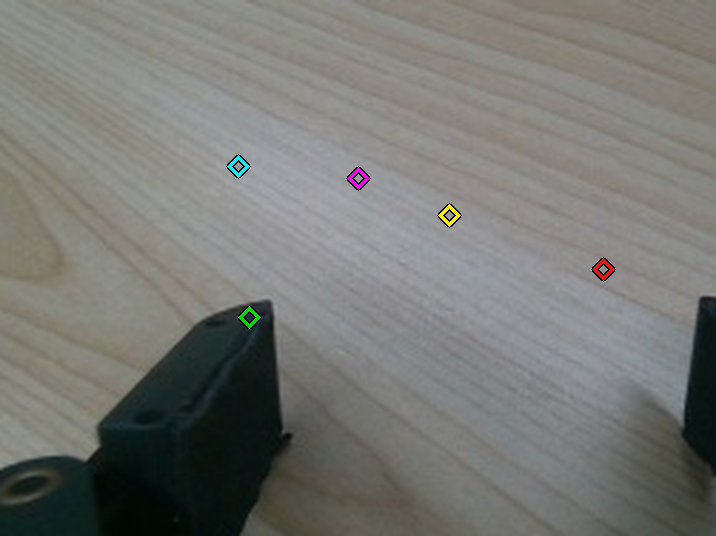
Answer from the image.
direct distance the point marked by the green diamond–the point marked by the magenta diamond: 6 cm.
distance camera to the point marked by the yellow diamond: 13 cm.
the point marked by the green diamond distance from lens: 9 cm.
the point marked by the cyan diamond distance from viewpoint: 14 cm.
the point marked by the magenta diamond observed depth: 14 cm.
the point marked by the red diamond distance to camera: 12 cm.
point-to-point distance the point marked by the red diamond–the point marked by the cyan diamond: 8 cm.
